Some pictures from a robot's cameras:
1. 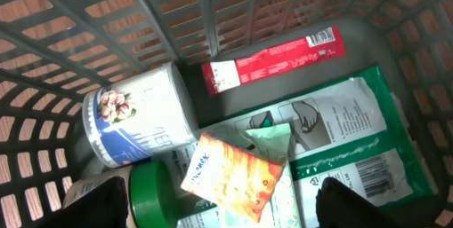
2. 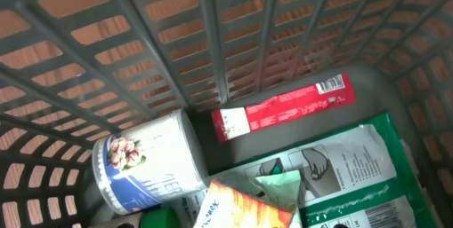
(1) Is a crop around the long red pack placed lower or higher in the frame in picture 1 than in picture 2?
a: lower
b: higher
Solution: b
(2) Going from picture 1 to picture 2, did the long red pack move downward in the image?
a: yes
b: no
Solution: a
